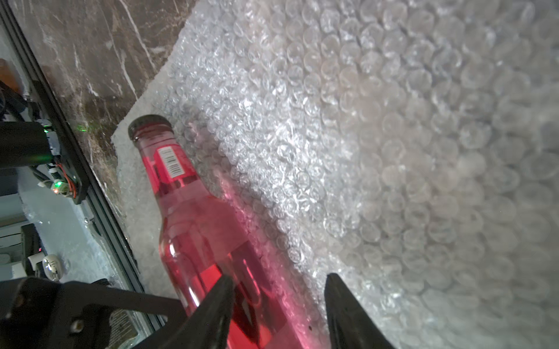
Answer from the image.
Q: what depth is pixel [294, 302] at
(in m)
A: 0.14 meters
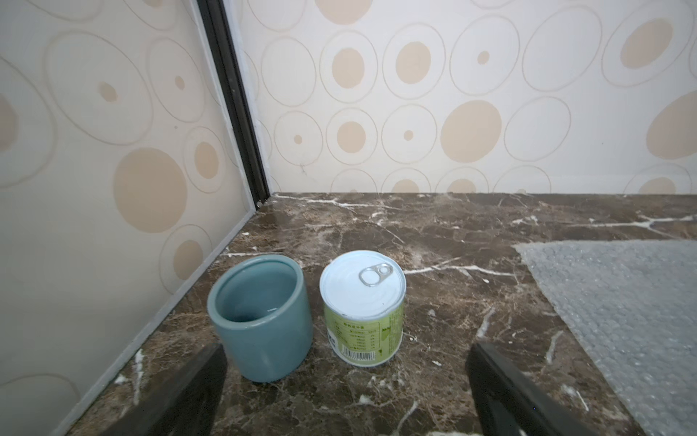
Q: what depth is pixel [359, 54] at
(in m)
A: 0.42 meters
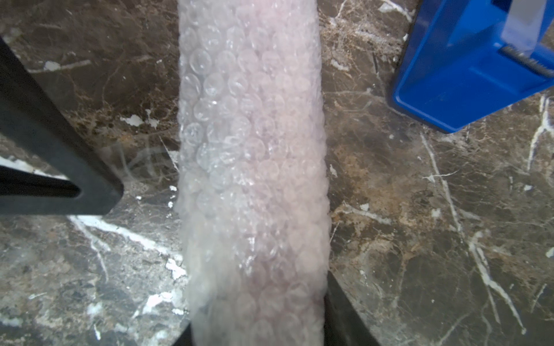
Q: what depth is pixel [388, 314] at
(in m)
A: 0.15 meters
